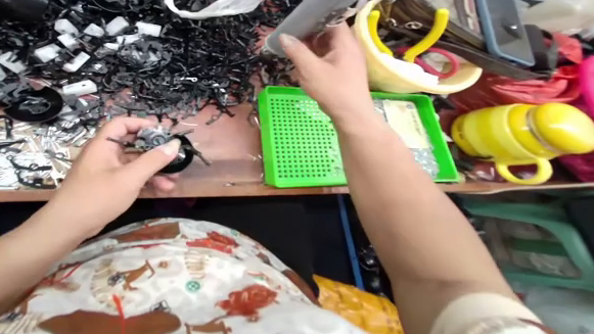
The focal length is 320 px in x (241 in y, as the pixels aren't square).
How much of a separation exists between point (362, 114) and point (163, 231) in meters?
0.26

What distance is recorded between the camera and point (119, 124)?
0.858 ft

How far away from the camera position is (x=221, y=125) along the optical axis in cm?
37.7

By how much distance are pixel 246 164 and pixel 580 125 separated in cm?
40.0

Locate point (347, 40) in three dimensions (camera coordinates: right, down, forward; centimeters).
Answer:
(4.9, -14.8, 27.7)

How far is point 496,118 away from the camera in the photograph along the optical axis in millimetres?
478

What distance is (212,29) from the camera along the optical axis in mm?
342

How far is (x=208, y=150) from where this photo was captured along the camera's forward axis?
14.53 inches

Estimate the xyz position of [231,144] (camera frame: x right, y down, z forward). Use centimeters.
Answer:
(-7.6, -3.3, 38.2)

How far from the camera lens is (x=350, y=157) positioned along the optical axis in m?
0.33

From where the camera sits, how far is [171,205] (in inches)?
20.86

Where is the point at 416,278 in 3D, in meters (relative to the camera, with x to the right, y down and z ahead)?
(0.090, 0.111, 0.338)

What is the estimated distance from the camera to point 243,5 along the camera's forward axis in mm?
340

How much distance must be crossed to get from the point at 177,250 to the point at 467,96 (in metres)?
0.48

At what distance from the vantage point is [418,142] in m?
0.48

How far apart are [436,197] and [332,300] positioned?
42.3 cm
